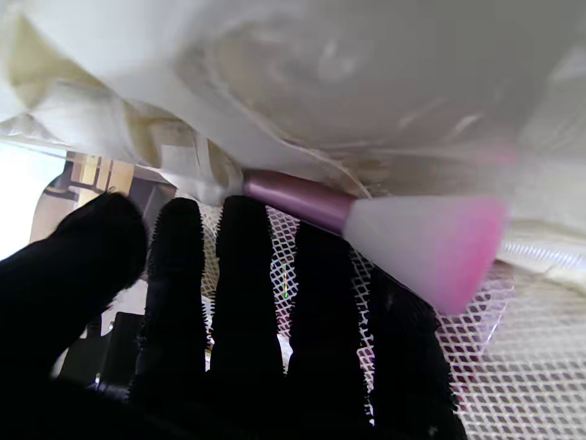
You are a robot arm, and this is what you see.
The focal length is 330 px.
Need depth of the spot at pixel (27, 194) from the camera. Answer: 31.1 inches.
Does the spot at pixel (82, 173) sit beyond the 10 inches mark from the camera? Answer: Yes.
What's the z-distance of the spot at pixel (69, 201) from the camera? Answer: 32.7 inches.
Tell me the distance between the spot at pixel (72, 186) and the spot at pixel (82, 173). Answer: 1.7 inches.
